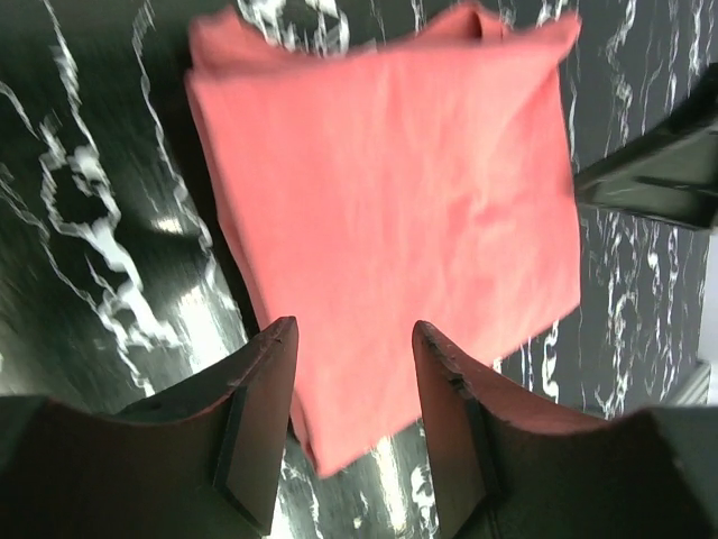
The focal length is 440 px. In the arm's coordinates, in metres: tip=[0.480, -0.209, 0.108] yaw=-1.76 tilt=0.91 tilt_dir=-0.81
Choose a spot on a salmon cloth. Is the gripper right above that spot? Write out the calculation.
Salmon cloth: at (393, 184)
Spot straight below the gripper: (272, 296)
Gap right in the image ≈ 0.065 m
Gap up in the image ≈ 0.052 m
Image right, in the arm's axes = (cos(yaw), sin(yaw)) = (cos(-1.76), sin(-1.76)) = (-0.188, -0.982)
Image up, in the arm's axes = (-sin(yaw), cos(yaw)) = (0.982, -0.188)
Move = gap right · image right + gap up · image up = 0.065 · (-0.188, -0.982) + 0.052 · (0.982, -0.188) = (0.039, -0.074) m
New position = tip + move = (0.480, -0.209) + (0.039, -0.074) = (0.519, -0.283) m
Length of the move = √(0.039² + (-0.074)²) = 0.084 m
Lined up (within 0.02 m)? 0.084 ≥ 0.02, so no
